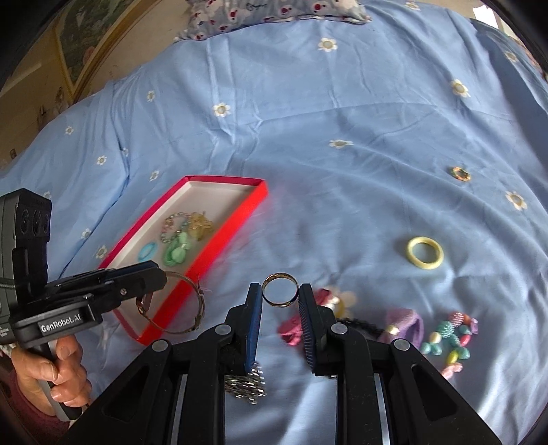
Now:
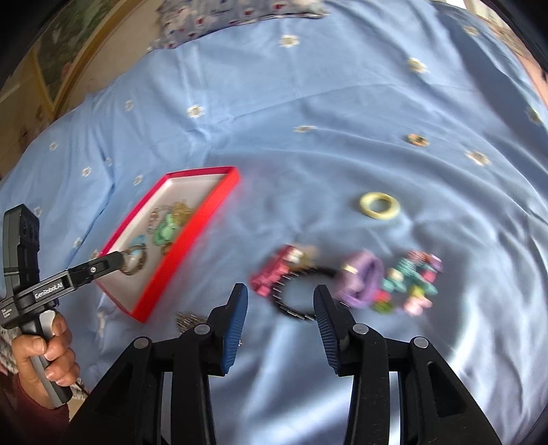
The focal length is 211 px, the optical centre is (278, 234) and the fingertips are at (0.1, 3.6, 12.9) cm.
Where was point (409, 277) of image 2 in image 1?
[446, 338]
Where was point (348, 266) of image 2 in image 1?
[392, 327]
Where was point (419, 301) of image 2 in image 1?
[452, 366]
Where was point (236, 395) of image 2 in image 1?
out of view
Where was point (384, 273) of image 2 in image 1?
[425, 335]
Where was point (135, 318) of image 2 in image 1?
[143, 342]
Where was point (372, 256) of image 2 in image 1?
[414, 313]
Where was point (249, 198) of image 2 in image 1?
[278, 220]
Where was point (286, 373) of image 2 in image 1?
[314, 432]
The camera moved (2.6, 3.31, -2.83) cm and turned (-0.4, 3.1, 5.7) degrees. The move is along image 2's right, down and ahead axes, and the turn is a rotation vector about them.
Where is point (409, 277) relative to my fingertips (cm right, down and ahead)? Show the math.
In image 1: (446, 338)
Lens distortion: too large to triangulate
Depth by eye ≈ 14.2 cm
Right of the camera ≈ 10.4 cm
Down from the camera ≈ 3.4 cm
From the fingertips = (right, down, depth) - fingertips = (10.4, 3.4, 14.2) - (0.1, 3.6, 12.9) = (10.3, -0.2, 1.3) cm
Between the fingers? no
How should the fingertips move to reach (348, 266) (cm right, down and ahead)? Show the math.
In image 1: (392, 327)
Lens distortion: too large to triangulate
Depth by eye ≈ 15.9 cm
Right of the camera ≈ 5.5 cm
Down from the camera ≈ 2.5 cm
From the fingertips = (right, down, depth) - fingertips = (5.5, 2.5, 15.9) - (0.1, 3.6, 12.9) = (5.4, -1.1, 3.0) cm
Between the fingers? no
